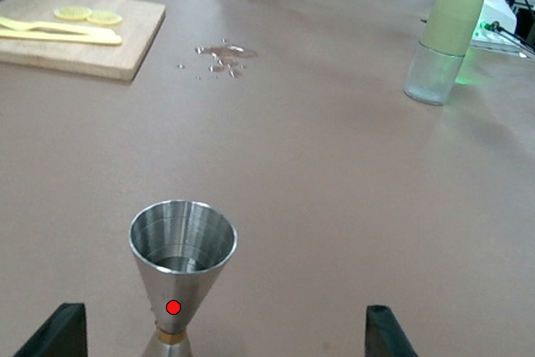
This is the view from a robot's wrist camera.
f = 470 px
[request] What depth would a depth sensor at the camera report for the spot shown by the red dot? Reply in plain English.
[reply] The estimated depth of the spot shown by the red dot from the camera is 0.205 m.
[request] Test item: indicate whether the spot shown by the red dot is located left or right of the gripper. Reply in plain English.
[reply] To line up with the spot shown by the red dot, the gripper must shift left.
